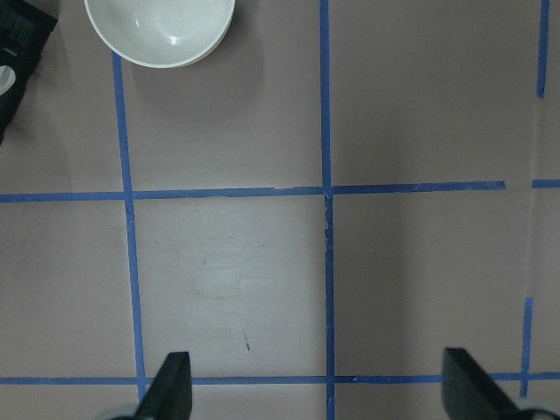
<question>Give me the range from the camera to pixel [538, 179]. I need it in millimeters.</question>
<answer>Approximately 473 millimeters.</answer>
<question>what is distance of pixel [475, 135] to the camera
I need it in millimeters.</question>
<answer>Approximately 470 millimeters.</answer>
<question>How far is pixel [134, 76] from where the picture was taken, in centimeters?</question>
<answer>Approximately 47.9 centimeters.</answer>
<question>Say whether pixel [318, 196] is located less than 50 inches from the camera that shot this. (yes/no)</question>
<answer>Yes.</answer>
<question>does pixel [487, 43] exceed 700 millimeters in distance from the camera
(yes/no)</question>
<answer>No.</answer>
